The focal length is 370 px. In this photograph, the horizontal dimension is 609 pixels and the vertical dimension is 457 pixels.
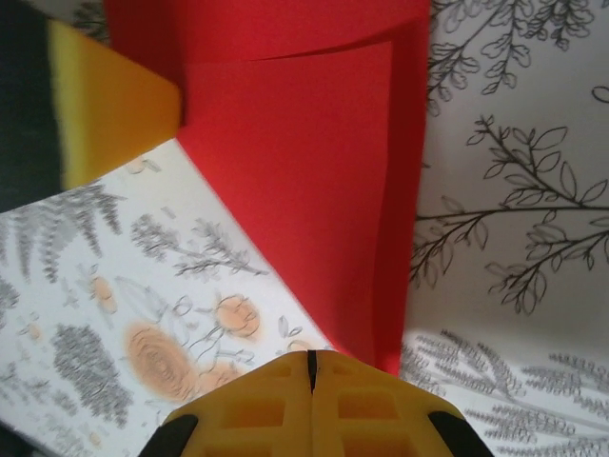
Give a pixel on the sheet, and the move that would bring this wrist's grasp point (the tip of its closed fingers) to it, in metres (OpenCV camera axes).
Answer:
(304, 172), offset (-0.002, -0.051, 0.008)

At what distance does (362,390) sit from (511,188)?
5.5 cm

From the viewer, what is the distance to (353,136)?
0.303 ft

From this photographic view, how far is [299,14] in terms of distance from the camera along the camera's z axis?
0.089 metres

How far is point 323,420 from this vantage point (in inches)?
2.38

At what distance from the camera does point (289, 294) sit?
0.120 meters

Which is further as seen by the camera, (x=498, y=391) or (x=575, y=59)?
(x=498, y=391)

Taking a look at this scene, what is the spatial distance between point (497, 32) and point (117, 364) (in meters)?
0.197

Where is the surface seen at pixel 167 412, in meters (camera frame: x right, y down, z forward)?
(-0.066, 0.087, 0.173)

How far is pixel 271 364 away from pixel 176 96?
7.9 cm

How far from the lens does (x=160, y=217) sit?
0.438ft

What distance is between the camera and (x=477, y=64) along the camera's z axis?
0.257 feet

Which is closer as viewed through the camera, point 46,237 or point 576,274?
point 576,274

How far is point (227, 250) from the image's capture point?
12.5cm

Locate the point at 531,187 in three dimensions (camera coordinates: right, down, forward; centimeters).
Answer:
(5.0, -0.9, 8.1)

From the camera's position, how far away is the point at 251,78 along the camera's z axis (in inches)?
3.91

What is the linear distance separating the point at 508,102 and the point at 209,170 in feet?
0.270

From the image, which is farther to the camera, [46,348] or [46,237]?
[46,348]
